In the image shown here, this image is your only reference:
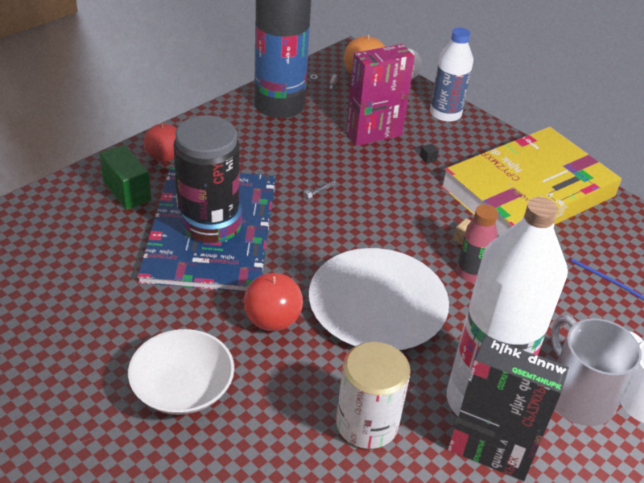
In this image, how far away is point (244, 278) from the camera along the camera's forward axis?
1.167 meters

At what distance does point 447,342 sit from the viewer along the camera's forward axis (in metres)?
1.123

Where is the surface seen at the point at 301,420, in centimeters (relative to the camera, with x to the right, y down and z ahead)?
(-2.4, 21.2, 101.9)

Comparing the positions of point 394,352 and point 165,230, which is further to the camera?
point 165,230

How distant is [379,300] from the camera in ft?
3.818

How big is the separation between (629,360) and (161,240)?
636mm

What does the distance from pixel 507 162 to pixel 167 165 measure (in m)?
0.535

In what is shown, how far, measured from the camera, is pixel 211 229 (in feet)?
3.899

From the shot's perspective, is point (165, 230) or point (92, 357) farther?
point (165, 230)

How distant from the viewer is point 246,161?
4.503 ft

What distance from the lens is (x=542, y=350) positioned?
3.685 ft

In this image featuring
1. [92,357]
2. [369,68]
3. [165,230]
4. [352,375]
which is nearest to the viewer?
[352,375]

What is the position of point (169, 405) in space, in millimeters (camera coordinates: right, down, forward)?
(-180, 193, 1017)

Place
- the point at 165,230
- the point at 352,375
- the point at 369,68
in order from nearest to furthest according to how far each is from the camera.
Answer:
the point at 352,375 < the point at 165,230 < the point at 369,68

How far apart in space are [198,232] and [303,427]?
33.2 centimetres

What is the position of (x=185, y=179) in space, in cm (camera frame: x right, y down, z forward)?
(-18.0, -8.3, 114.0)

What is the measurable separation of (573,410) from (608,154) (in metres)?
1.932

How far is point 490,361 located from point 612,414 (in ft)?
0.809

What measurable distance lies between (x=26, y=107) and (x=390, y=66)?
1.786m

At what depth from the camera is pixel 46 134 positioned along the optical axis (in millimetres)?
2673

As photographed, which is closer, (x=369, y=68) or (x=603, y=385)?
(x=603, y=385)

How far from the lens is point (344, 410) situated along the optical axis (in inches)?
38.18

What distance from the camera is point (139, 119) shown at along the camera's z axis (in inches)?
108.78
